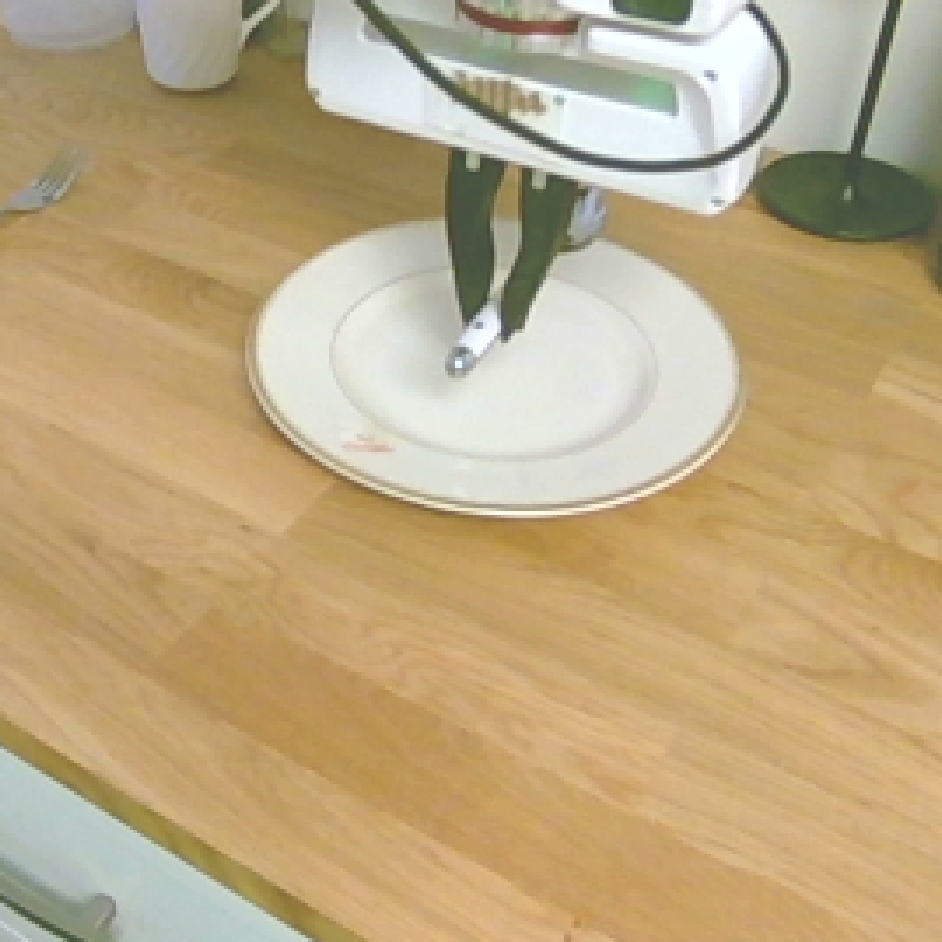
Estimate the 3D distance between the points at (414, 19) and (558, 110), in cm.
7.2
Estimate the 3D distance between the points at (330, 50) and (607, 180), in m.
0.135
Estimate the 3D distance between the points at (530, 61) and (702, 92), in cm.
7.4
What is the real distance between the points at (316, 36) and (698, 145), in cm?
17.4
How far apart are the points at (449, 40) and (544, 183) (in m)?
0.073
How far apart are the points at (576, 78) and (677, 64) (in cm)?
4.9
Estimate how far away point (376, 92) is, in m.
0.606
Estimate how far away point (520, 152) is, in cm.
58.3
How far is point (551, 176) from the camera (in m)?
0.590
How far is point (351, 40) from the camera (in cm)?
59.8
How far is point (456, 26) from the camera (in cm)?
57.0
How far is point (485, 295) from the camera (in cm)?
64.7
